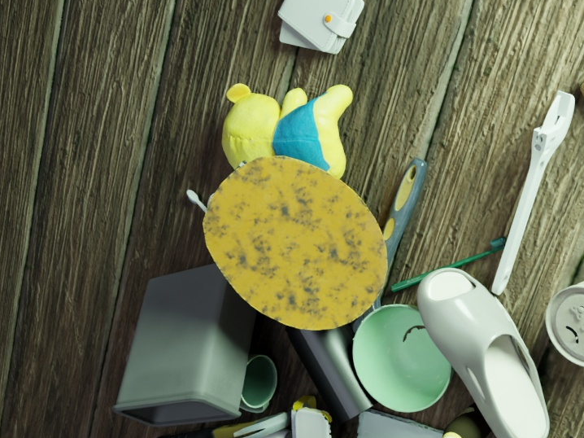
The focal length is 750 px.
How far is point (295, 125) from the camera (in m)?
1.050
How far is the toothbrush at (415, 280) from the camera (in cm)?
102.9
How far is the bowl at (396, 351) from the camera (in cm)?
104.0
